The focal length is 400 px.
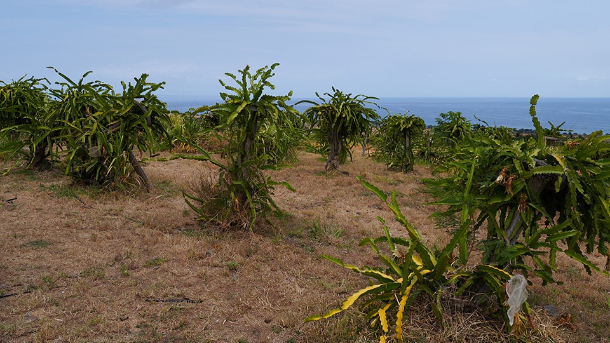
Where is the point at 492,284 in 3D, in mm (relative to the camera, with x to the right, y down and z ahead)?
(1301, 781, 2771)

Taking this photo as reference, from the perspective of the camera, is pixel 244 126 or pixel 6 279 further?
pixel 244 126

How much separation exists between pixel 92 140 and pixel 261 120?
3.35 meters

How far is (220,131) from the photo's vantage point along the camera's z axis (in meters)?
13.1

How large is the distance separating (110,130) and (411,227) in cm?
529

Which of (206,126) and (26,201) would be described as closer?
(26,201)

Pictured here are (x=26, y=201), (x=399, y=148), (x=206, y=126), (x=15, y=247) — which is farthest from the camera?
(x=206, y=126)

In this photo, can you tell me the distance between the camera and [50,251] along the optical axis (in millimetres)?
4320

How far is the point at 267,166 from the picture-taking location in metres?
5.05

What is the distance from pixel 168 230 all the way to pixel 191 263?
3.61 feet

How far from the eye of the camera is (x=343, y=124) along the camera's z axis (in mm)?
9430

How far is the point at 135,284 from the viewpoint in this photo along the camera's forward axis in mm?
3686

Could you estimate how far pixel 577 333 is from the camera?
3.16 metres

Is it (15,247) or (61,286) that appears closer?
(61,286)

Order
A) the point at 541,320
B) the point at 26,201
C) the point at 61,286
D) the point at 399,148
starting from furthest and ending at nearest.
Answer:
the point at 399,148, the point at 26,201, the point at 61,286, the point at 541,320

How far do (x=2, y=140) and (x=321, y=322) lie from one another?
32.2ft

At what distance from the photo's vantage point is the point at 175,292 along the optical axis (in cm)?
356

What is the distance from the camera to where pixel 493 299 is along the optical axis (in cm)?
293

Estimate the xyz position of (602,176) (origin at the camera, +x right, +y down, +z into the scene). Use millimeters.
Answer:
(1880, 34, 2527)

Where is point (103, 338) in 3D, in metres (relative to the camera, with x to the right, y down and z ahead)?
(-1.44, 1.20, 2.87)

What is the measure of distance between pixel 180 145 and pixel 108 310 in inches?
363

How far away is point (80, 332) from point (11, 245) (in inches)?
88.6

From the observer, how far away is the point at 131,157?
667 centimetres
